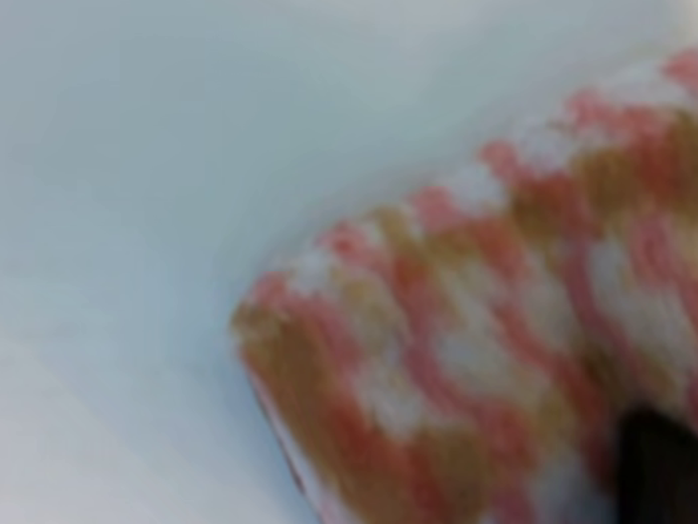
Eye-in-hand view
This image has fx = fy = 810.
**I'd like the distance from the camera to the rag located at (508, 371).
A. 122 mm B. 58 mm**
A. 122 mm

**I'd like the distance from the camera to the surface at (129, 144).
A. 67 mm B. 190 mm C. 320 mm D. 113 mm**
D. 113 mm

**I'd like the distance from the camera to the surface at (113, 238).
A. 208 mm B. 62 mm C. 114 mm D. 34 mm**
C. 114 mm

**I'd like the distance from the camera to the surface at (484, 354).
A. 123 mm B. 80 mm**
A. 123 mm

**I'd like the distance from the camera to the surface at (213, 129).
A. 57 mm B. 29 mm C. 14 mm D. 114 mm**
D. 114 mm

